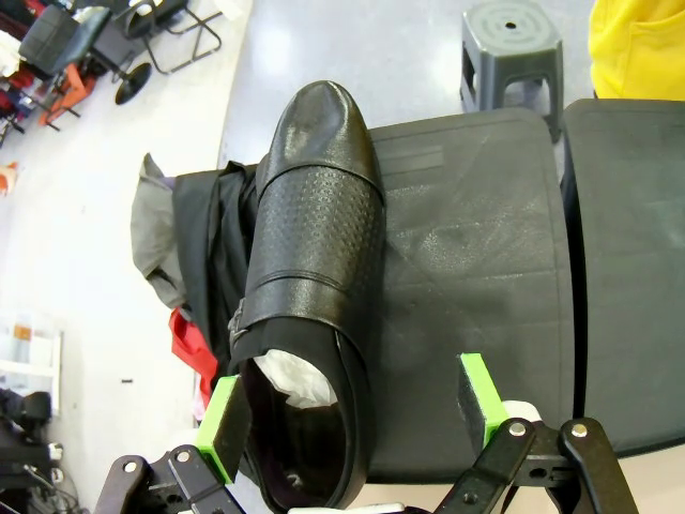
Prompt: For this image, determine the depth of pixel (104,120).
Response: Estimated at 2287mm.

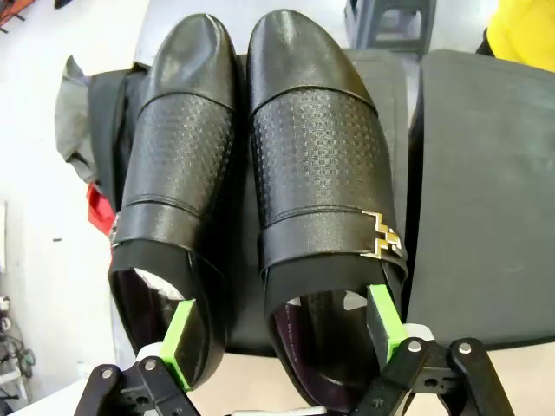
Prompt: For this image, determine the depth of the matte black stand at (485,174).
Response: Estimated at 206mm.

